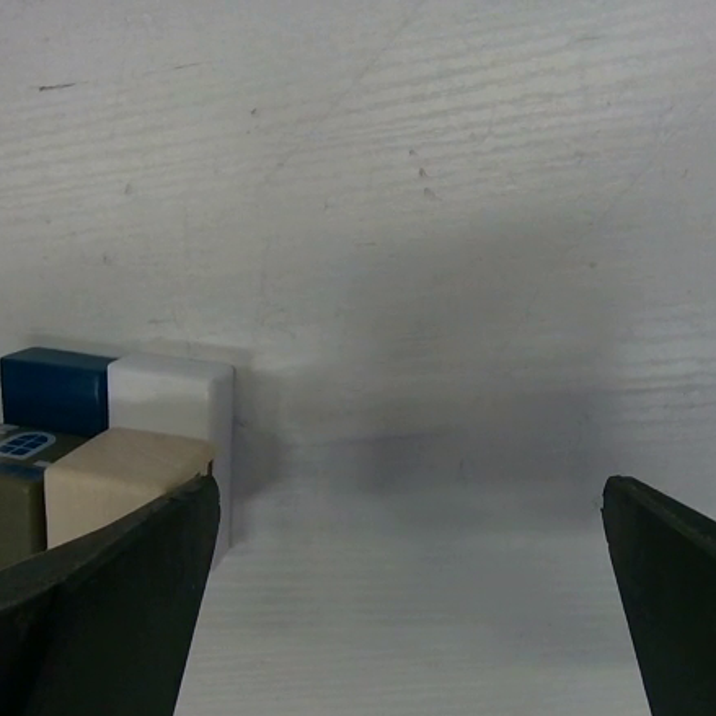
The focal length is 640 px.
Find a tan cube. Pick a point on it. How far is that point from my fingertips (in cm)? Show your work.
Where the fingertips would meet: at (414, 479), depth ~ 14.9 cm
Tan cube: at (123, 468), depth ~ 15.0 cm
Forward = object depth - fingertip depth = 15.0 - 14.9 = 0.1 cm
Right of the fingertips ~ -6.9 cm
Down from the fingertips ~ -0.2 cm
Straight-line distance = sqrt(forward**2 + right**2 + down**2) = sqrt(0.1**2 + (-6.9)**2 + (-0.2)**2) = 6.9 cm
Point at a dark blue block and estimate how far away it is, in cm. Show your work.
Position in the image: (54, 390)
Edges: (1, 384), (106, 397)
Apparent size = sqrt((106 - 1)**2 + (397 - 384)**2) = 106 px
Actual size ~ 2.9 cm
Depth = focal length * actual size / apparent size = 640 * 2.9 / 106 = 17.5 cm
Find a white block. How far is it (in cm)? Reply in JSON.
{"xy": [170, 395], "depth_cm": 16.7}
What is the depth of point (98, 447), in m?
0.159
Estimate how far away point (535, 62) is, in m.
0.146
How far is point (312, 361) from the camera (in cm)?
17.3
